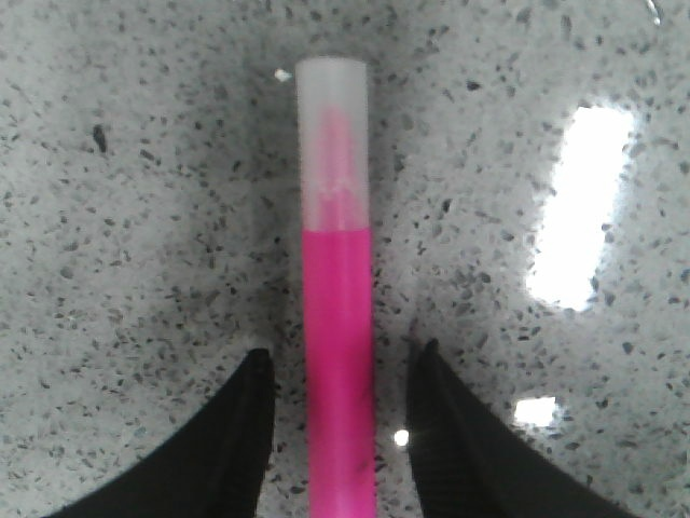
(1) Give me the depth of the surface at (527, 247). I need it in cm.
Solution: In this image, the depth of the surface at (527, 247) is roughly 11.9 centimeters.
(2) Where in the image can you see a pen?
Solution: (340, 313)
